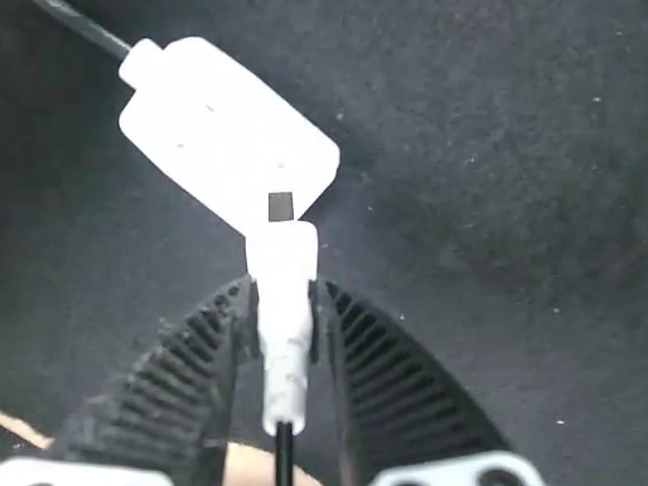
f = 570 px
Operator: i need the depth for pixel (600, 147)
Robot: The camera is 0.151 metres from pixel (600, 147).
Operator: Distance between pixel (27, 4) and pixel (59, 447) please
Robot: Around 0.107 metres, point to point.
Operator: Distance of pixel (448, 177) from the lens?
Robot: The camera is 0.155 metres from pixel (448, 177).
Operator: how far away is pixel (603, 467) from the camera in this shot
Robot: Its depth is about 0.203 metres.
